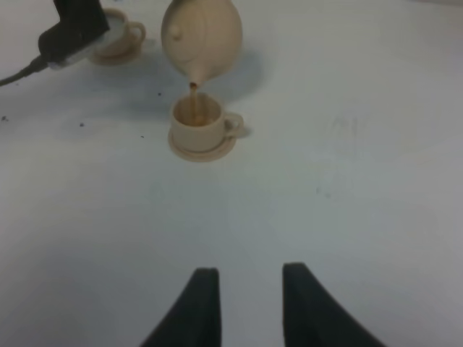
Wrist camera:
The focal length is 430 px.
L/R offset to the tea at <193, 87> from the tips? No need to be exact.
4 cm to the left
Work out how far the gripper fingertips are from the brown teacup at <196, 132>. No need to be exact.
32 cm
